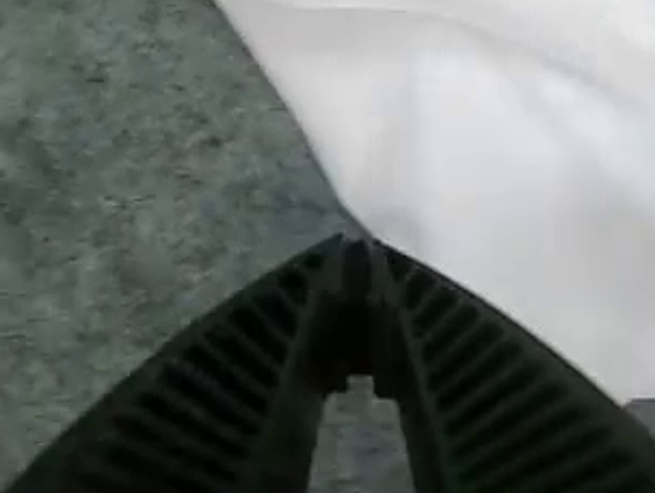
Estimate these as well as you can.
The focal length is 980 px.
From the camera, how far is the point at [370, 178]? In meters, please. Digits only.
0.194
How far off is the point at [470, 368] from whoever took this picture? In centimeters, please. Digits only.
10.8
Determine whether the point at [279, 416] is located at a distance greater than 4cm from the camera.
yes
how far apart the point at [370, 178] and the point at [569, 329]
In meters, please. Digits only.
0.054
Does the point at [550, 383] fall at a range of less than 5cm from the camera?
no
